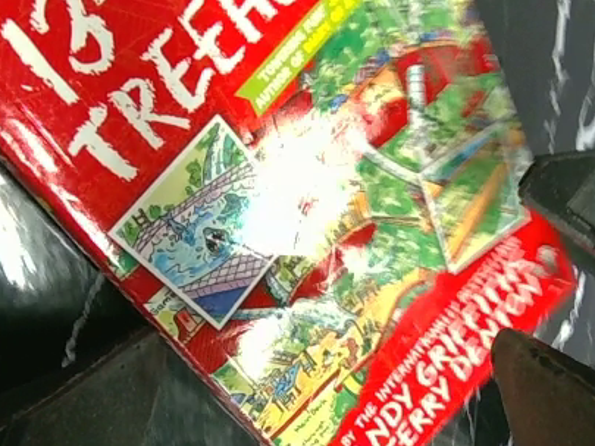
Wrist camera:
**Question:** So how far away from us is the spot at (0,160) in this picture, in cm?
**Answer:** 12.9 centimetres.

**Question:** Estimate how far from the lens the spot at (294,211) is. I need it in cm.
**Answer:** 14.8 centimetres.

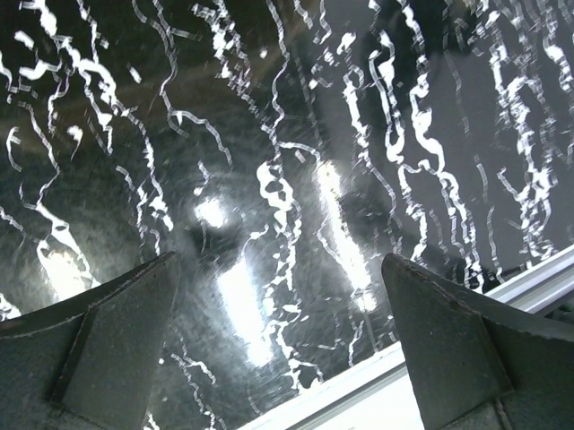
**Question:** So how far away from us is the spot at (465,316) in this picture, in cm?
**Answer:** 8.4 centimetres.

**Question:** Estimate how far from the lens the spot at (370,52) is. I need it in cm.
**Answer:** 32.4 centimetres.

